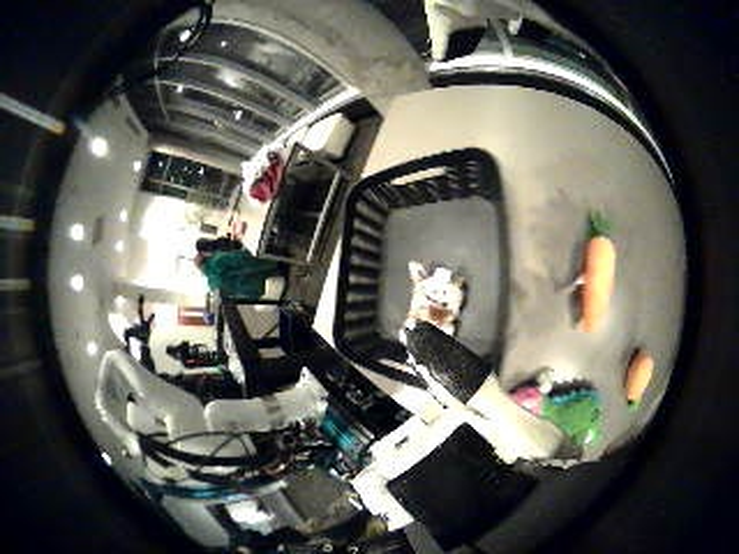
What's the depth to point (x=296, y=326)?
Looks like 134.4 cm.
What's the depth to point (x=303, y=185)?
Looks like 220.0 cm.
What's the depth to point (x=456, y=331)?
Looks like 31.1 cm.
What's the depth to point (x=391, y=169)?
Looks like 29.5 cm.
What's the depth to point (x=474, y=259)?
Looks like 30.7 cm.
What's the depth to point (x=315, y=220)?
Looks like 185.2 cm.
